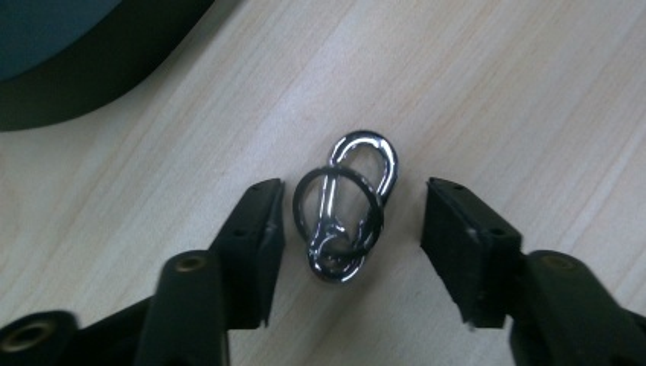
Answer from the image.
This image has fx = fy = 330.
range to the shiny metal carabiner:
11.2cm
point (524, 264) observed depth:
6.6cm
